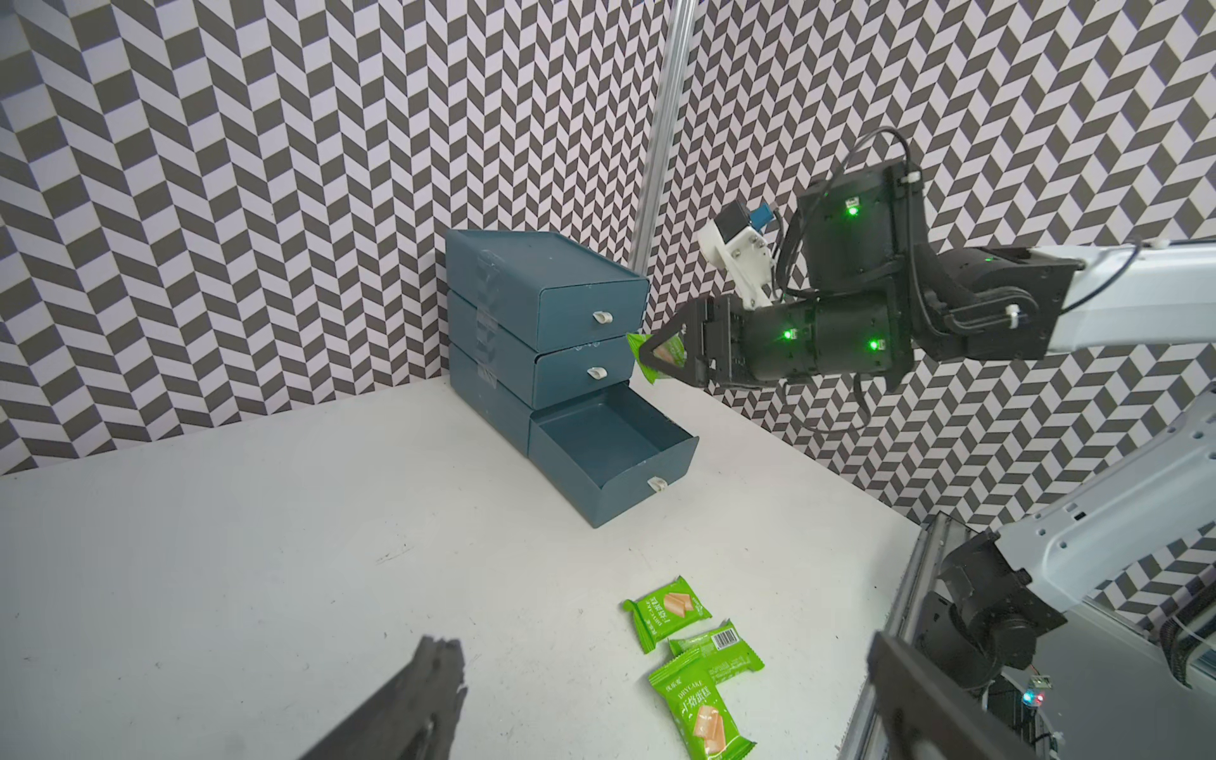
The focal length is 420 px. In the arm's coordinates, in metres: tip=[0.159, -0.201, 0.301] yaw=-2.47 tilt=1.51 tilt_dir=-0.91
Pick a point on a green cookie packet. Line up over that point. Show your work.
Green cookie packet: pixel (728, 655)
Where the gripper would land: below the picture
Gap right in the picture ≈ 0.149 m
Gap up in the picture ≈ 0.186 m
Picture right, in the arm's axes = (cos(yaw), sin(yaw)) = (cos(-2.47), sin(-2.47)) = (-0.783, -0.622)
Picture up, in the arm's axes = (-sin(yaw), cos(yaw)) = (0.622, -0.783)
Move = gap right × picture right + gap up × picture up = 0.149 × (-0.783, -0.622) + 0.186 × (0.622, -0.783) = (-0.001, -0.238) m
Goal = tip + move = (0.159, -0.201) + (-0.001, -0.238) = (0.158, -0.439) m
Length of the move = √((-0.001)² + (-0.238)²) = 0.238 m
Lined up before the move (within 0.02 m)? 0.238 ≥ 0.02, so no
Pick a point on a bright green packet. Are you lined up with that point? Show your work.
Bright green packet: pixel (660, 619)
Where the gripper would land: below the picture
Gap right in the picture ≈ 0.082 m
Gap up in the picture ≈ 0.209 m
Picture right, in the arm's axes = (cos(yaw), sin(yaw)) = (cos(-2.47), sin(-2.47)) = (-0.783, -0.622)
Picture up, in the arm's axes = (-sin(yaw), cos(yaw)) = (0.622, -0.783)
Move = gap right × picture right + gap up × picture up = 0.082 × (-0.783, -0.622) + 0.209 × (0.622, -0.783) = (0.066, -0.215) m
Goal = tip + move = (0.159, -0.201) + (0.066, -0.215) = (0.225, -0.416) m
Length of the move = √(0.066² + (-0.215)²) = 0.225 m
Lined up (within 0.02 m)? 0.225 ≥ 0.02, so no
